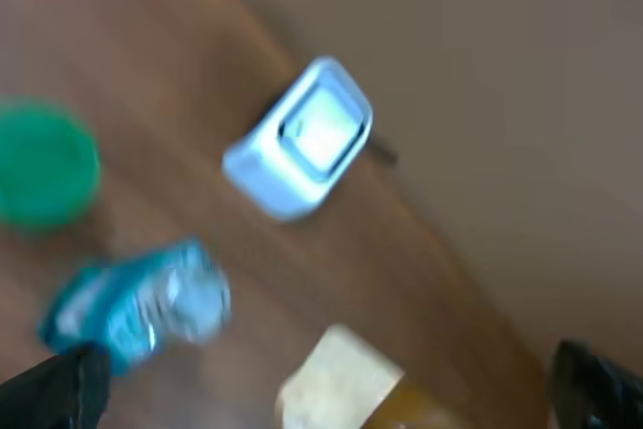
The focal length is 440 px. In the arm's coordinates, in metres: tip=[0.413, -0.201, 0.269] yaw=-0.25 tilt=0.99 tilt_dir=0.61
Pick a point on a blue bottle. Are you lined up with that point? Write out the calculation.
Blue bottle: at (139, 305)
Going straight down, the gripper lands at: (24, 327)
Gap right in the image: about 0.017 m
Gap up in the image: about 0.015 m
Image right, in the arm's axes = (cos(yaw), sin(yaw)) = (cos(-0.25), sin(-0.25)) = (0.969, -0.247)
Image up, in the arm's axes = (-sin(yaw), cos(yaw)) = (0.247, 0.969)
Move = gap right * image right + gap up * image up = 0.017 * (0.969, -0.247) + 0.015 * (0.247, 0.969) = (0.020, 0.010) m
Goal = tip + move = (0.413, -0.201) + (0.020, 0.010) = (0.433, -0.191) m
Length of the move = sqrt(0.020^2 + 0.010^2) = 0.022 m
Lined up (within 0.02 m)? 0.022 >= 0.02, so no
